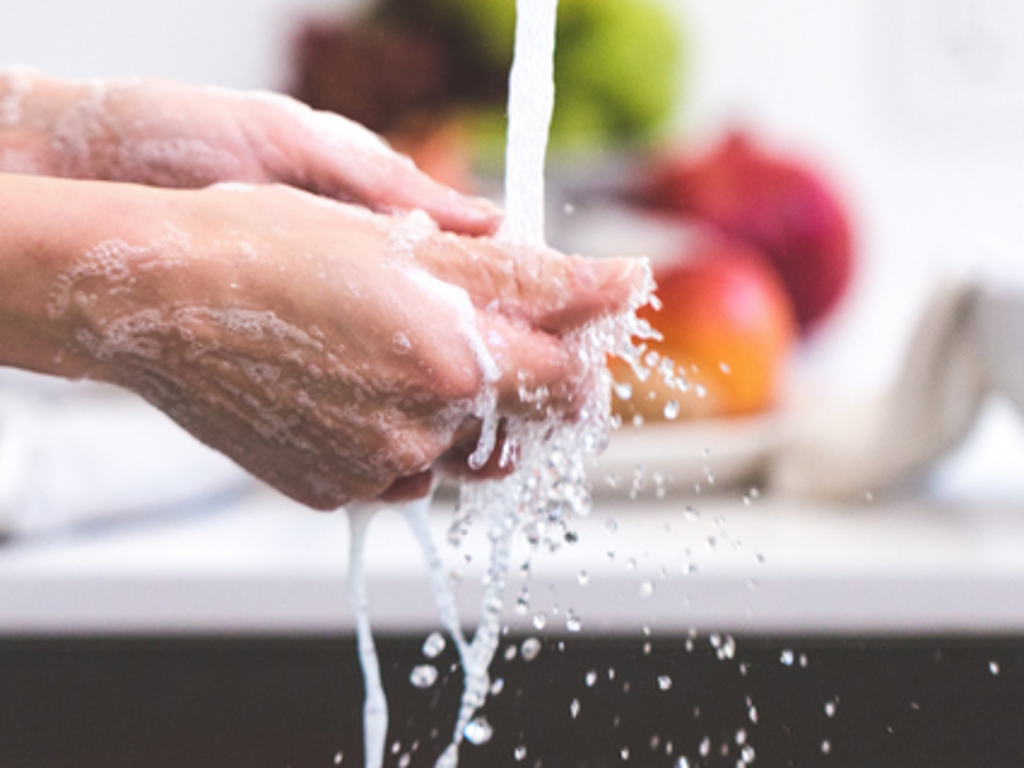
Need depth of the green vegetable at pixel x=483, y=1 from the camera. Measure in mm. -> 983 millimeters
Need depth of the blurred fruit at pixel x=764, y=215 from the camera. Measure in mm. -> 914 millimeters
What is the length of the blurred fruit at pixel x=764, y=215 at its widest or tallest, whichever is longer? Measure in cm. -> 9.2 centimeters
